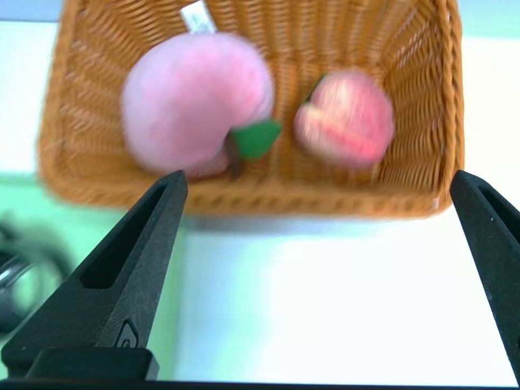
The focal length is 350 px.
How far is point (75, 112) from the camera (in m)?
0.265
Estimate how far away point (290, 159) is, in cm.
32.7
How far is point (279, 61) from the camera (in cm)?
34.2
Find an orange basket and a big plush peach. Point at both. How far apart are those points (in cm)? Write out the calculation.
Orange basket: pixel (391, 38), depth ≈ 30.8 cm
Big plush peach: pixel (343, 121), depth ≈ 25.9 cm
Gap in the image plane ≈ 9.7 cm
Depth gap = 30.8 − 25.9 = 4.9 cm
Straight-line distance = √(gap in the image plane² + depth gap²) = √(9.7² + 4.9²) = 10.9 cm
